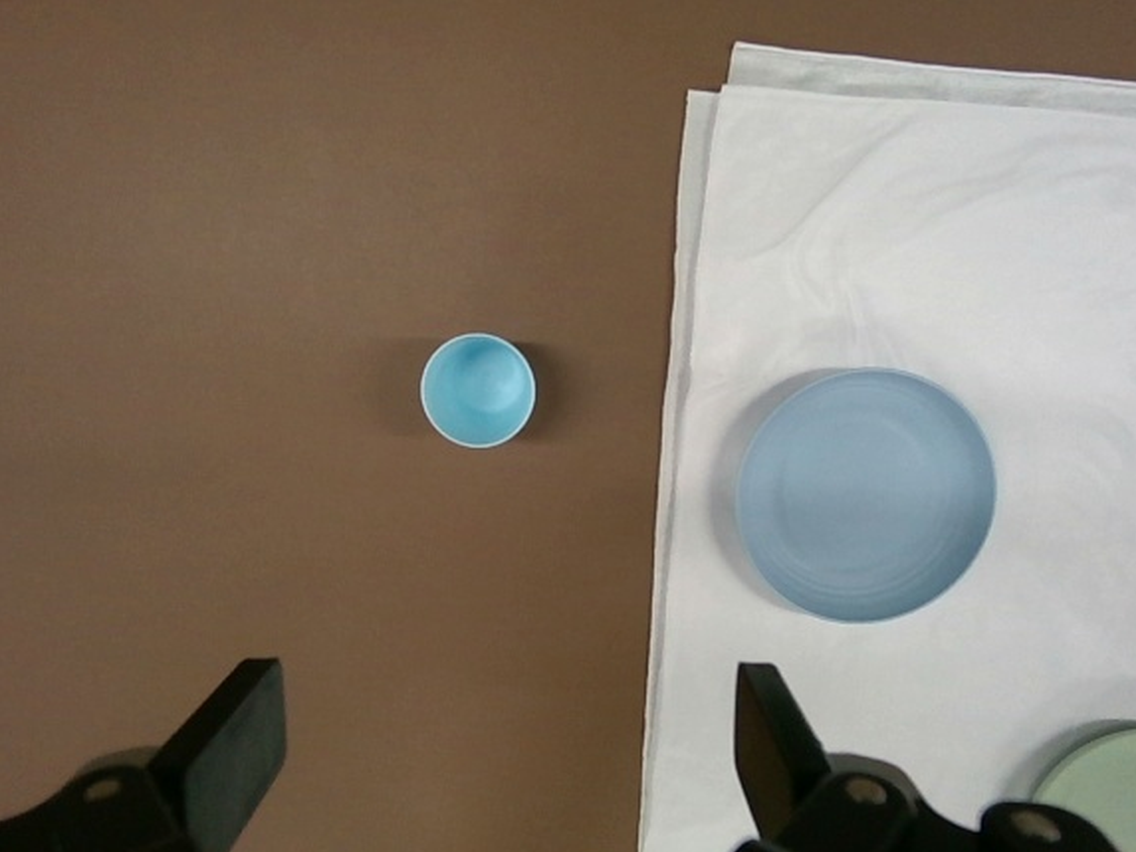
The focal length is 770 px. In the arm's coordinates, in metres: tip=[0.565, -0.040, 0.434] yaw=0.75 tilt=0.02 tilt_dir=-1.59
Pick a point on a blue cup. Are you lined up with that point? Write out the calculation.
Blue cup: at (478, 379)
Where the gripper would land: (553, 439)
Offset right in the picture ≈ -0.055 m
Offset up in the picture ≈ 0.048 m
Picture right, in the arm's axes = (cos(yaw), sin(yaw)) = (cos(0.75), sin(0.75)) = (0.732, 0.682)
Picture up, in the arm's axes = (-sin(yaw), cos(yaw)) = (-0.682, 0.732)
Move = offset right · picture right + offset up · picture up = -0.055 · (0.732, 0.682) + 0.048 · (-0.682, 0.732) = (-0.073, -0.002) m
Target = tip + move = (0.565, -0.040) + (-0.073, -0.002) = (0.492, -0.042) m
Length of the move = √((-0.073)² + (-0.002)²) = 0.073 m
Lined up (within 0.02 m)? 0.073 ≥ 0.02, so no
